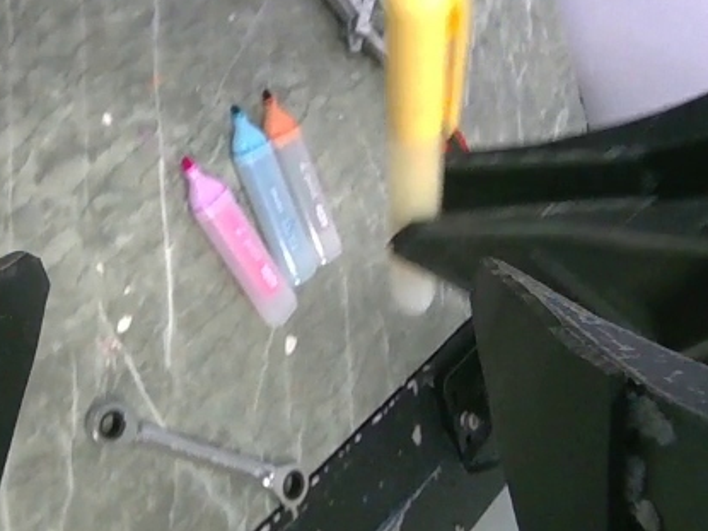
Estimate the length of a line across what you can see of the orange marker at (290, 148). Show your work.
Real size ≈ 10.1 cm
Opposite edges: (266, 90), (334, 256)
Apparent size = sqrt((334 - 266)^2 + (256 - 90)^2) = 179 px
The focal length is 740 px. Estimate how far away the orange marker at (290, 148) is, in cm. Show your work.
Depth = focal length * real size / apparent size = 740 * 10.1 / 179 = 41.8 cm
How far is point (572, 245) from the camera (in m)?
0.187
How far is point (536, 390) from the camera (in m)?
0.110
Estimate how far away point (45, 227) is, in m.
0.317
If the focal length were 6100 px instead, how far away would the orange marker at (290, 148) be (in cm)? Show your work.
Depth = focal length * real size / apparent size = 6100 * 10.1 / 179 = 344.2 cm
